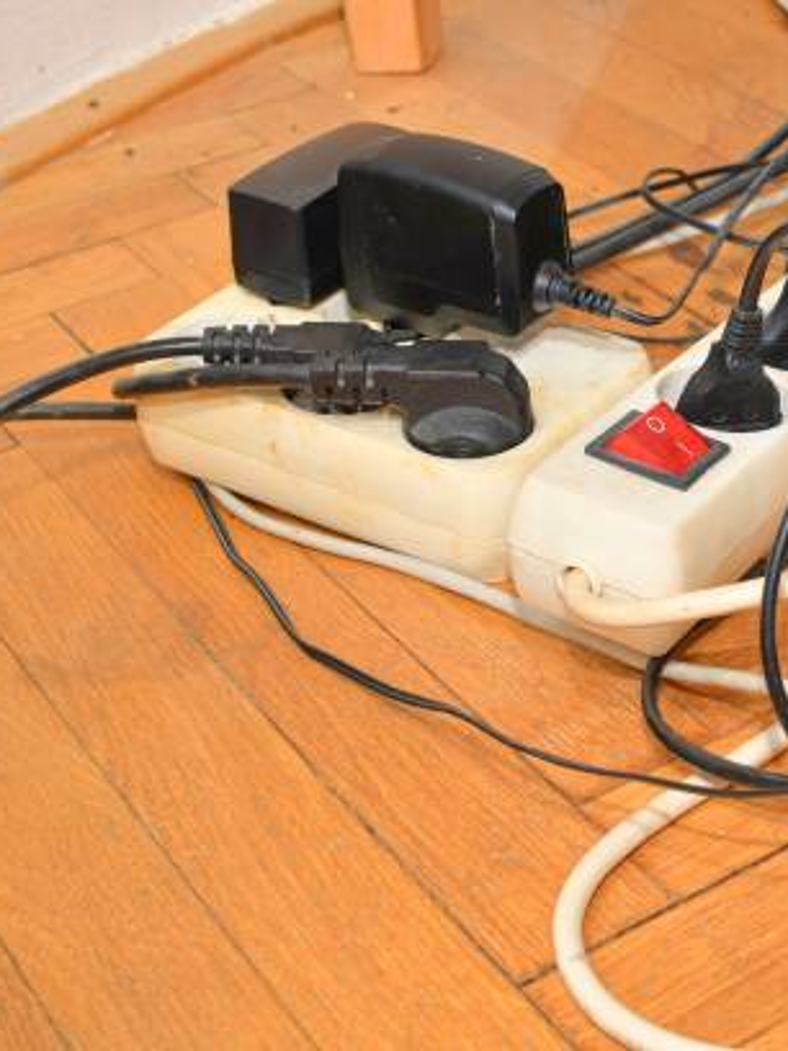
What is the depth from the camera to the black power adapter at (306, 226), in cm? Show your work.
Edge pixels: (316, 136), (315, 305)
Actual size across the line of sight: about 5.6 cm
Apparent size = sqrt((316 - 315)^2 + (305 - 136)^2) = 169 px
Focal length: about 3800 px
Distance = focal length * actual size / apparent size = 3800 * 5.6 / 169 = 125.9 cm
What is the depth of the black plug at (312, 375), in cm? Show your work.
Edge pixels: (125, 378), (532, 433)
Actual size across the line of sight: about 13.1 cm
Apparent size = sqrt((532 - 125)^2 + (433 - 378)^2) = 411 px
Distance = focal length * actual size / apparent size = 3800 * 13.1 / 411 = 121.1 cm
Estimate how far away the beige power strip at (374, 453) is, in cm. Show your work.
Edge pixels: (137, 418), (649, 363)
Actual size across the line of sight: about 16.7 cm
Apparent size = sqrt((649 - 137)^2 + (418 - 363)^2) = 515 px
Distance = focal length * actual size / apparent size = 3800 * 16.7 / 515 = 123.2 cm
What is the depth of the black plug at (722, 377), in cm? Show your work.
Edge pixels: (739, 306), (738, 433)
Actual size across the line of sight: about 4.0 cm
Apparent size = sqrt((739 - 738)^2 + (433 - 306)^2) = 127 px
Distance = focal length * actual size / apparent size = 3800 * 4.0 / 127 = 119.7 cm
